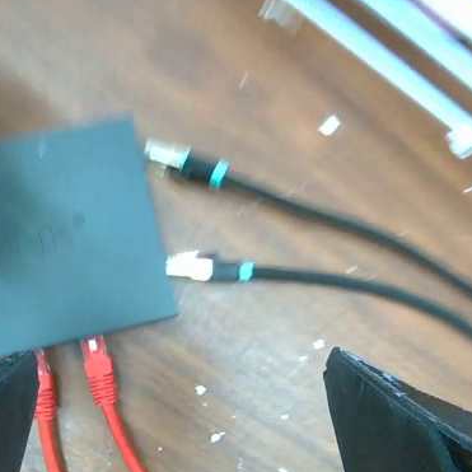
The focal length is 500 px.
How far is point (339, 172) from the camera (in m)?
0.276
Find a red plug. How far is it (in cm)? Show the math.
Location: (99, 369)
Edges: (91, 337), (108, 404)
Apparent size = sqrt((108 - 91)^2 + (404 - 337)^2) = 69 px
Real size: about 3.4 cm
Depth = focal length * real size / apparent size = 500 * 3.4 / 69 = 24.6 cm
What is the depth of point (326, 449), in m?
0.264
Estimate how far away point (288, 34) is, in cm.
27.9
